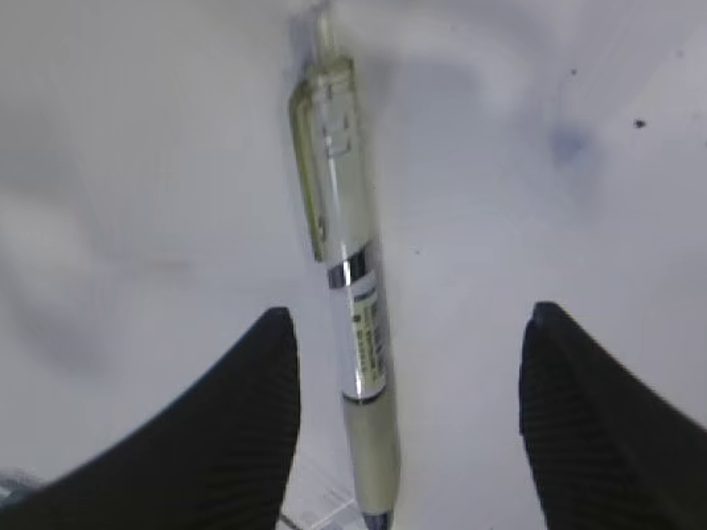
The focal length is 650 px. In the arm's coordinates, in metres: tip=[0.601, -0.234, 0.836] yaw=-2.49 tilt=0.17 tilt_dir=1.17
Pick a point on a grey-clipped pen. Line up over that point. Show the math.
Grey-clipped pen: at (324, 101)
Where the gripper would land: (425, 216)
Gap right in the picture: about -0.022 m
Gap up in the picture: about 0.031 m
Picture right, in the arm's axes = (cos(yaw), sin(yaw)) = (cos(-2.49), sin(-2.49)) = (-0.795, -0.606)
Picture up, in the arm's axes = (-sin(yaw), cos(yaw)) = (0.606, -0.795)
Move = gap right * picture right + gap up * picture up = -0.022 * (-0.795, -0.606) + 0.031 * (0.606, -0.795) = (0.036, -0.011) m
Goal = tip + move = (0.601, -0.234) + (0.036, -0.011) = (0.637, -0.245) m
Length of the move = sqrt(0.036^2 + (-0.011)^2) = 0.038 m
Already lined up (within 0.02 m)? 0.038 >= 0.02, so no
